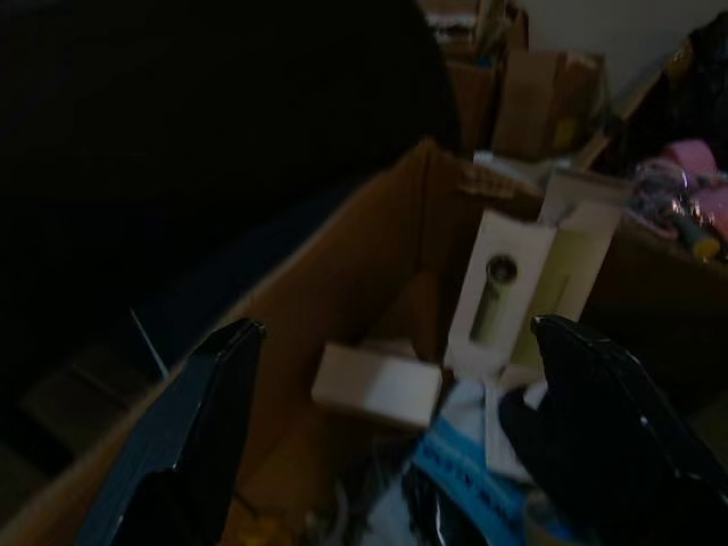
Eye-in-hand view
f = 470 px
Check which of the tall white carton @ (519,284) and pixel (592,341) is farther from the camera. tall white carton @ (519,284)
What distance separates the tall white carton @ (519,284) from the small white box @ (375,385) (centimeters)? 13.3
Determine whether pixel (399,269) is positioned farther from the camera than the small white box @ (375,385). Yes.
What's the z-distance of pixel (643,176) from the camera (centimeters)? 62.4
Is pixel (458,46) nearer to the point the photo was taken from than pixel (540,502)? No.
Tell me how far into the scene pixel (371,336) sits, measured from the camera. Answer in centimeters. 44.2
What depth does the camera see pixel (653,87) at (centimeters)? 76.9
